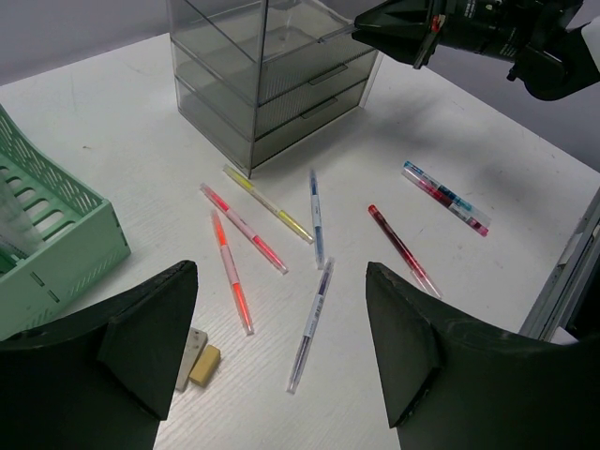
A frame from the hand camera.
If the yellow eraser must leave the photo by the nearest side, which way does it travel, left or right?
Left
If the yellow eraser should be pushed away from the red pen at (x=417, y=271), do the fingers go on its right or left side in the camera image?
Right
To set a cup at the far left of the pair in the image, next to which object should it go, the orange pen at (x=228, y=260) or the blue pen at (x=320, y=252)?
The orange pen
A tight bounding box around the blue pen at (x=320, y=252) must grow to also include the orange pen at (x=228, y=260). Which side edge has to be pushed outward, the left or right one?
Left
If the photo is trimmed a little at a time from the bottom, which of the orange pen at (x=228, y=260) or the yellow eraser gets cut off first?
The yellow eraser
